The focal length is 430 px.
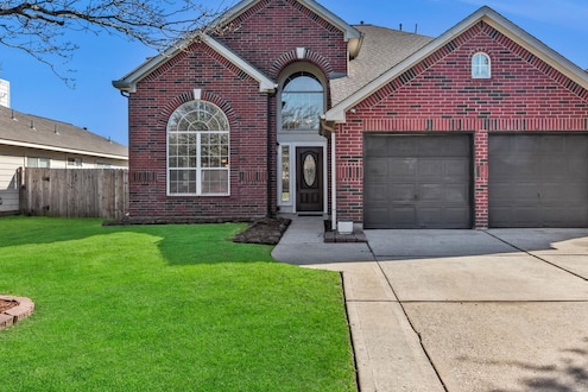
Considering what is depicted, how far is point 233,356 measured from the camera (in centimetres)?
352

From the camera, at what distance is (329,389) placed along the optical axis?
3045 millimetres

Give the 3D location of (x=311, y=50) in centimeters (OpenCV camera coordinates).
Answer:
(61, -492, 1431)

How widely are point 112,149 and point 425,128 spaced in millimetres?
21454

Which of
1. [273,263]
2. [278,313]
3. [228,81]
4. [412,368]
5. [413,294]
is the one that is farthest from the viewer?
[228,81]

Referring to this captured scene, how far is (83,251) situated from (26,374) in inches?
212

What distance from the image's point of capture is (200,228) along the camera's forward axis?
38.0ft

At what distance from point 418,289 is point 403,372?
246 cm

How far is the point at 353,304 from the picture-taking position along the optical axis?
503 cm

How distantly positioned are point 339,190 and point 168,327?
707cm

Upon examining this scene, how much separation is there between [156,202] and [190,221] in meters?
1.51

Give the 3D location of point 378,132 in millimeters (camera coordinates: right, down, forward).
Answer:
(2152, -1625, 10811)

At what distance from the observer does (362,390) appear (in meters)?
3.10

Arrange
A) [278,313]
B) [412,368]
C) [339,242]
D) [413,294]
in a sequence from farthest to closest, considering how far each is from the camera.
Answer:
[339,242], [413,294], [278,313], [412,368]

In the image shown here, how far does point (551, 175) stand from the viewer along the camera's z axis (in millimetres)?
10846

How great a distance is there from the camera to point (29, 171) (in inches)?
685

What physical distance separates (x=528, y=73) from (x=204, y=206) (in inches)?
386

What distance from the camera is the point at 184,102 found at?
13.6 meters

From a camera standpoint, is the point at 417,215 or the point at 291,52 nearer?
the point at 417,215

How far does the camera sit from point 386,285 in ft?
19.3

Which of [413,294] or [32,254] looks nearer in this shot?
[413,294]

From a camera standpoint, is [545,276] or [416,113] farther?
[416,113]

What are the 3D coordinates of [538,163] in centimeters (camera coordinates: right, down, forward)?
(632, -85, 1085)
